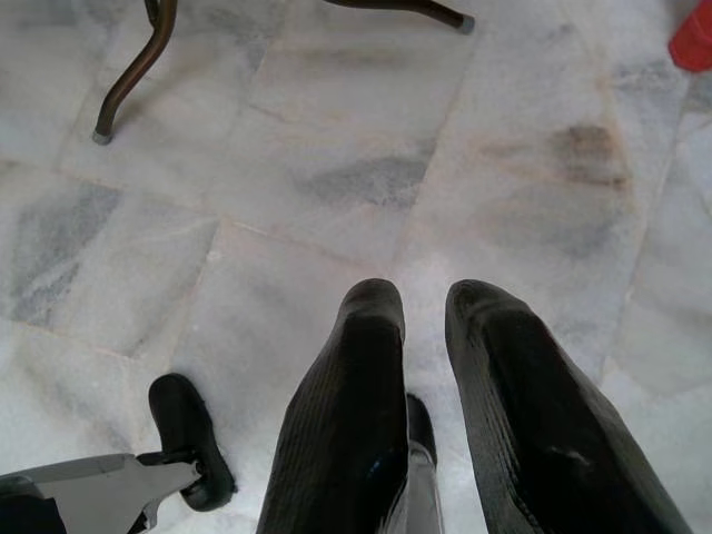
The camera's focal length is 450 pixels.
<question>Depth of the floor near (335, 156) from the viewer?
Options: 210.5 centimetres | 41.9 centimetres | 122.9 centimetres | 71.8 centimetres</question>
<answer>71.8 centimetres</answer>
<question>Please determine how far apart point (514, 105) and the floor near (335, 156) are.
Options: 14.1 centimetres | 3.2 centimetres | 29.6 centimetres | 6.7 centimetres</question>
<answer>29.6 centimetres</answer>
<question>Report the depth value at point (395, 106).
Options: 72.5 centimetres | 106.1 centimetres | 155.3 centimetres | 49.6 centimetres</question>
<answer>72.5 centimetres</answer>
